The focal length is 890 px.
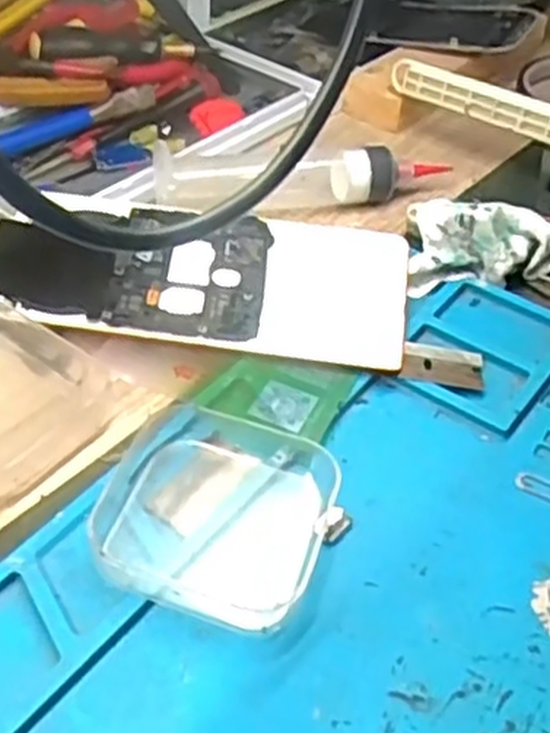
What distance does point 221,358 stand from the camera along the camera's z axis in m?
0.312

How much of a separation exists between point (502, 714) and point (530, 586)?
0.041m

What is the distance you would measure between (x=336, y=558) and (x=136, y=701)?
2.77 inches

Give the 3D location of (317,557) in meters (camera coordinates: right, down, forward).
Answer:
(0.012, 0.055, 0.260)

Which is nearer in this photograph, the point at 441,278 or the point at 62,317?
the point at 62,317

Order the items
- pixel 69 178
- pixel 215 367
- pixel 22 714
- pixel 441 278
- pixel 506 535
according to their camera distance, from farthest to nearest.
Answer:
pixel 69 178 > pixel 441 278 > pixel 215 367 > pixel 506 535 > pixel 22 714

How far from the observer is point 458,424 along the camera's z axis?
0.303 meters

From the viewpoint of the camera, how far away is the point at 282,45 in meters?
0.517

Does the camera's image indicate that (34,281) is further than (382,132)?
No

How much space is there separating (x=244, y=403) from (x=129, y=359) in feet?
0.147

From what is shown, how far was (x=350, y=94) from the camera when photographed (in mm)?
467

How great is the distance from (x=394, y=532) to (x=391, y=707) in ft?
0.181

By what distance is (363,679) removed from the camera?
9.26 inches

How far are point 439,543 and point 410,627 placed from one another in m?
0.030

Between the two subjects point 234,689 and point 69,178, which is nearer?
point 234,689

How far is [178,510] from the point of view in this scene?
0.878 feet

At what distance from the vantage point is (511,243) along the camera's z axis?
1.171ft

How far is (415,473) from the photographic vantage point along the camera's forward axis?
289 millimetres

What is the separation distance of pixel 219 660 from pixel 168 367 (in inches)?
4.29

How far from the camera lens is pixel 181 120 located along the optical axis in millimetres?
449

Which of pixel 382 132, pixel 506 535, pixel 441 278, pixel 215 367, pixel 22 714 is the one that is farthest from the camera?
pixel 382 132

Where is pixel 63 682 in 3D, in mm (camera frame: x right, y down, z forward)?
(-54, 80, 223)

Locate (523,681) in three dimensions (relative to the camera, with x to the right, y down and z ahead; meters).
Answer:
(0.064, 0.082, 0.238)
